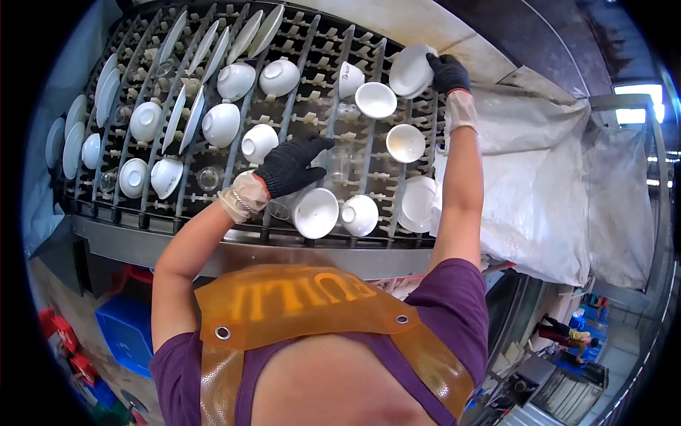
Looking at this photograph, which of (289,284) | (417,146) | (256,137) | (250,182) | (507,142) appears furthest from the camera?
(507,142)

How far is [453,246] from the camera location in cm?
28.7

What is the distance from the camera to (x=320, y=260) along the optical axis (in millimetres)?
463

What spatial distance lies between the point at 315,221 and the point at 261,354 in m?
0.32

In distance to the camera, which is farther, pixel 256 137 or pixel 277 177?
pixel 256 137

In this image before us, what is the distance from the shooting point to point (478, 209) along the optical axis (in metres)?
0.33

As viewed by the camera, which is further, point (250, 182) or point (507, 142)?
point (507, 142)

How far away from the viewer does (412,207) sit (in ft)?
1.83

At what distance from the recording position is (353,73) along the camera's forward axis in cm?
41.9

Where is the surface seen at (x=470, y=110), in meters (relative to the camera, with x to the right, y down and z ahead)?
(0.202, -0.178, 0.317)

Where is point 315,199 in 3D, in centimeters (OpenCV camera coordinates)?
(-9.0, -2.6, 47.7)

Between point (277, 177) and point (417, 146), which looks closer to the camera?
point (277, 177)

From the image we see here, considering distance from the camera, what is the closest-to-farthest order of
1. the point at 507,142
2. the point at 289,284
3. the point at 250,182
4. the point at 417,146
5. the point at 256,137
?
the point at 289,284 → the point at 250,182 → the point at 256,137 → the point at 417,146 → the point at 507,142

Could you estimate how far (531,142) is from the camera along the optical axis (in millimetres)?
554

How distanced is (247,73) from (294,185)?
29.6cm

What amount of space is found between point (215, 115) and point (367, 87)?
0.33 m

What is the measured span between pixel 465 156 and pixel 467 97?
11.2 centimetres

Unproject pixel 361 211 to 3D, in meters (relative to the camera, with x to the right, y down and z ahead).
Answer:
(0.010, 0.001, 0.460)

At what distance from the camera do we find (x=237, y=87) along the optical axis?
1.174 feet

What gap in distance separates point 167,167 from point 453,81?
0.59m

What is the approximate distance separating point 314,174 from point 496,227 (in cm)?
46.1

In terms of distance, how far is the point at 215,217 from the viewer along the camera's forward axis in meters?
0.26

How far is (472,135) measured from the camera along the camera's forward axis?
12.82 inches
